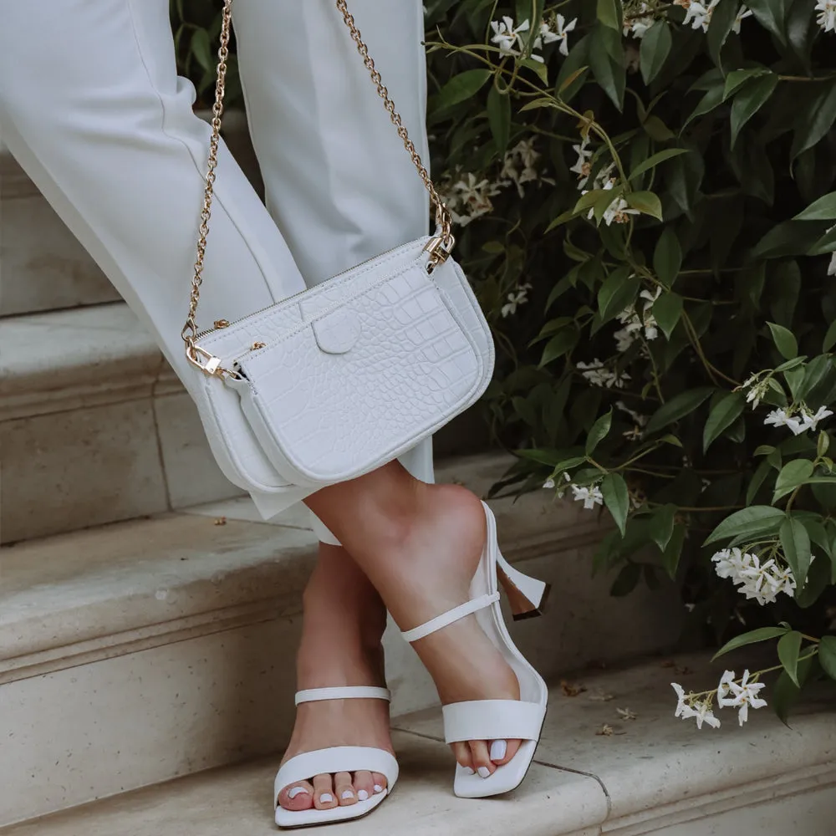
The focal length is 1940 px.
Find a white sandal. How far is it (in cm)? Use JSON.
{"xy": [528, 678], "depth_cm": 150.6}
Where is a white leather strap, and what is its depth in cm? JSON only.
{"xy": [336, 765], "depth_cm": 147.1}
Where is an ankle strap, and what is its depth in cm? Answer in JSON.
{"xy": [450, 617], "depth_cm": 148.8}
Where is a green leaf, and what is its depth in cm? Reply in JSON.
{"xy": [609, 63], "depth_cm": 155.6}
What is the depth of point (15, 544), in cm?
179.4
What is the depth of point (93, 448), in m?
1.835
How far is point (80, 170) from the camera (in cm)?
138.5
